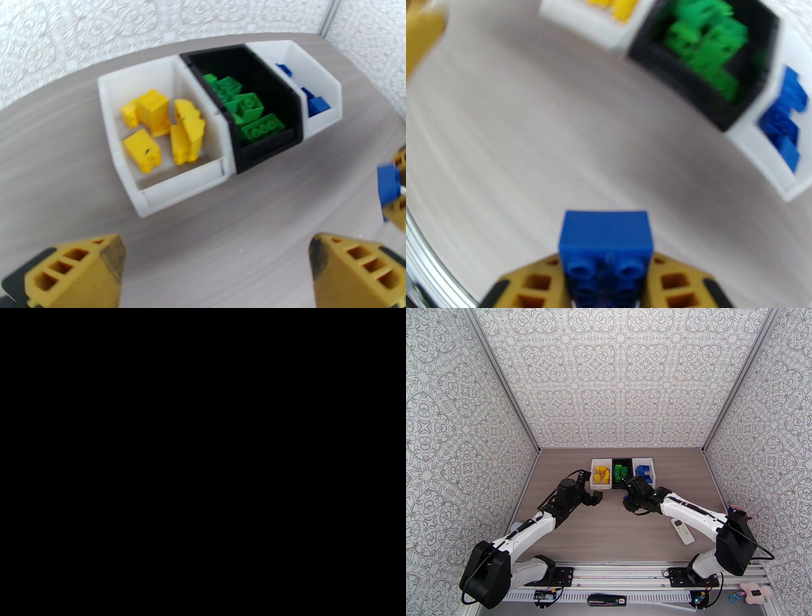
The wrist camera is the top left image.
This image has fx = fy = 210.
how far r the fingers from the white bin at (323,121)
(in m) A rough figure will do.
0.29
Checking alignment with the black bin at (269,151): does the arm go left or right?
right
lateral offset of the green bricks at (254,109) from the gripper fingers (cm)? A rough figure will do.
6 right
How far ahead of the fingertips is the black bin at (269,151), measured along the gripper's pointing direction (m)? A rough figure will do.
0.17
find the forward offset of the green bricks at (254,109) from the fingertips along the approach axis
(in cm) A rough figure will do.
24
